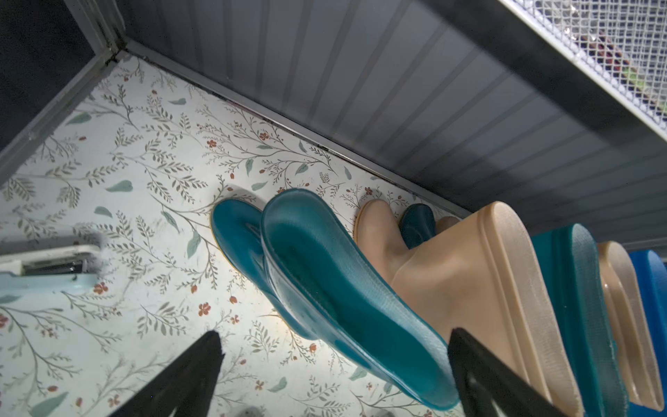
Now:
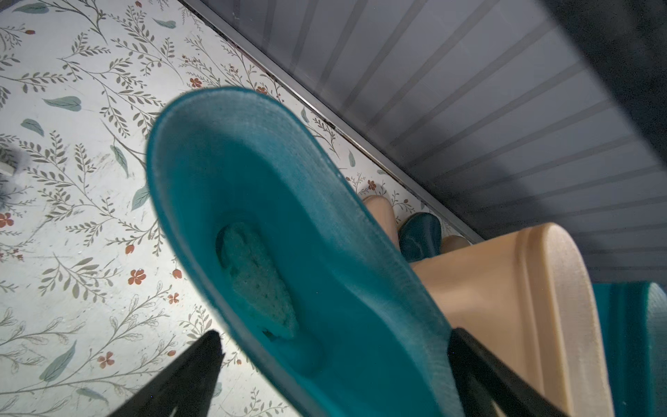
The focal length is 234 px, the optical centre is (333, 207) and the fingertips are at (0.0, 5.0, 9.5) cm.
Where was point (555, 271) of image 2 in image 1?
[504, 232]
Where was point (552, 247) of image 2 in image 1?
[501, 216]
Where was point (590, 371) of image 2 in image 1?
[537, 290]
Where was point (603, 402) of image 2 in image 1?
[547, 307]
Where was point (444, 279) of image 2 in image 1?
[439, 254]
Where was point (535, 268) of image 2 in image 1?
[490, 234]
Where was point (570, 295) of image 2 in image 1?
[518, 245]
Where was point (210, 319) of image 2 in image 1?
[265, 329]
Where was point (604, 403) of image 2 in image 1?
[547, 308]
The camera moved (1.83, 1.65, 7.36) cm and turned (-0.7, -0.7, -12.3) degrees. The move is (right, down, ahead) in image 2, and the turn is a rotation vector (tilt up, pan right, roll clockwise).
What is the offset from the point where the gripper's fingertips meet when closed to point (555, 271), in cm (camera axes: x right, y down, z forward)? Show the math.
Same point in image 1: (504, 232)
Lens distortion: small
Corrected for the turn = (504, 232) rotated by (0.7, 0.7, 12.3) degrees = (499, 266)
Shift in x = 499 - 555 = -56 px
Pixels from centre = 499 - 333 = 166 px
Depth = (focal length * move right - pixels from centre * move ahead) / shift = (234 * 1.83 - 166 * 7.36) / (-56) = (428.22 - 1221.76) / (-56) = -793.54 / (-56) = 14.2 cm
Right of the camera ≈ 13.6 cm
Down from the camera ≈ 3.6 cm
From the fingertips = (right, down, depth) - fingertips = (13.6, 3.6, 14.2) - (0.0, 5.0, 9.5) = (13.6, -1.4, 4.7) cm
Between the fingers? no
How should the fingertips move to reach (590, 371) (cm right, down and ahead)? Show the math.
Same point in image 1: (537, 290)
Lens distortion: small
Corrected for the turn = (537, 290) rotated by (0.7, 0.7, 12.3) degrees = (519, 330)
Shift in x = 519 - 590 = -71 px
Pixels from centre = 519 - 333 = 186 px
Depth = (focal length * move right - pixels from centre * move ahead) / shift = (234 * 1.83 - 186 * 7.36) / (-71) = (428.22 - 1368.96) / (-71) = -940.74 / (-71) = 13.2 cm
Right of the camera ≈ 14.6 cm
Down from the camera ≈ 8.7 cm
From the fingertips = (right, down, depth) - fingertips = (14.6, 8.7, 13.2) - (0.0, 5.0, 9.5) = (14.6, 3.7, 3.7) cm
Between the fingers? no
